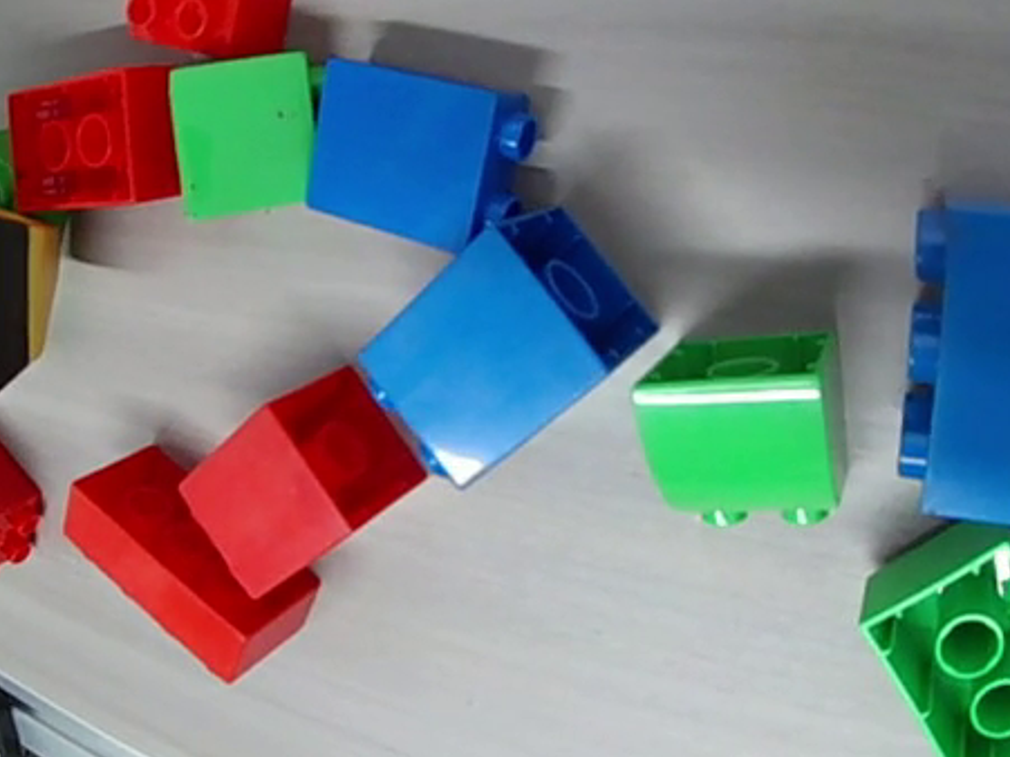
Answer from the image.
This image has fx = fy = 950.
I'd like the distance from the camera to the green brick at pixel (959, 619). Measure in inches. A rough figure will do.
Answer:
That's 5 inches.
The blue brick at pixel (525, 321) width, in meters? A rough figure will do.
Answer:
Around 0.03 meters, I'd say.
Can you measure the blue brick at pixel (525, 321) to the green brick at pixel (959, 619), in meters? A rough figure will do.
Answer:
~0.09 meters
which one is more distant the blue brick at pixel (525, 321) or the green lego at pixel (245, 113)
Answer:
The green lego is further away.
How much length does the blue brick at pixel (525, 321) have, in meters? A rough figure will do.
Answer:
Looks like 0.05 meters.
